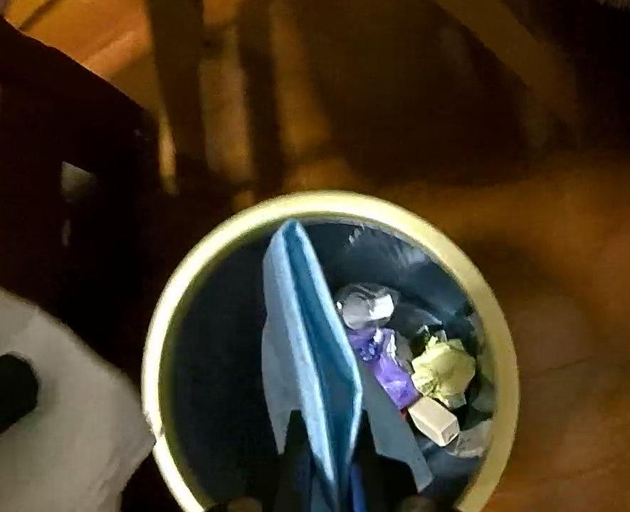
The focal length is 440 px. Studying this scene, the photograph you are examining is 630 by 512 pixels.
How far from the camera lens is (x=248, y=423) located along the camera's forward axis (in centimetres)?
34.8

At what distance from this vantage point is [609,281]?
0.397 meters

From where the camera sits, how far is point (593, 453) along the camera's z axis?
364mm

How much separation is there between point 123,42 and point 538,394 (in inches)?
37.97

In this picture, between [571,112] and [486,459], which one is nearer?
[486,459]

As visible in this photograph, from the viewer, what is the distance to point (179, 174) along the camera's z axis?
0.439 m

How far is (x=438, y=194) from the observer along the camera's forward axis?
486 millimetres

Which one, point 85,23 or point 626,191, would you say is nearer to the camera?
point 626,191

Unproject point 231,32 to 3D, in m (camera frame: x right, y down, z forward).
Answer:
(-0.142, -0.383, 0.664)

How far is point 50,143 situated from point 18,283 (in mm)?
211

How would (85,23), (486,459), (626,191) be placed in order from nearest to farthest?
(486,459) → (626,191) → (85,23)

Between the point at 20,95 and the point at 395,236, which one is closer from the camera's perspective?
the point at 395,236

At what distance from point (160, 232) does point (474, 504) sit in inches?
21.66

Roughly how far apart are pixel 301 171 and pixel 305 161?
0.60 inches

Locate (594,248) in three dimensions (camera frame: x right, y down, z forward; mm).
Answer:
(307, -17, 410)

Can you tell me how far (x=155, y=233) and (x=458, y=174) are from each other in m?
0.426

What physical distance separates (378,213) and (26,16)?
130.2cm

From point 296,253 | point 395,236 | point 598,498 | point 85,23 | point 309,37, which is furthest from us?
point 85,23

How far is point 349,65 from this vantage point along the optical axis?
566 mm

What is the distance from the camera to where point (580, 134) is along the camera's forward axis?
17.10 inches

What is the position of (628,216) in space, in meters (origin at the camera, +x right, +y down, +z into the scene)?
(0.352, -0.056, 0.399)

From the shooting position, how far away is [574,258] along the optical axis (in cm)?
41.6

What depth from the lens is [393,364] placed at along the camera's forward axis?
380 mm
